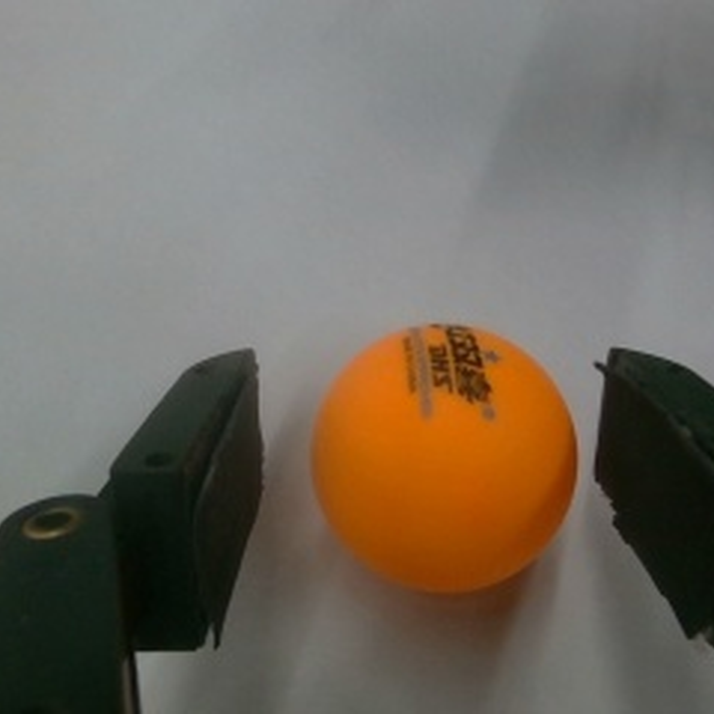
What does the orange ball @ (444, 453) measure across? ~37 mm
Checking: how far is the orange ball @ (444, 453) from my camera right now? ~82 mm
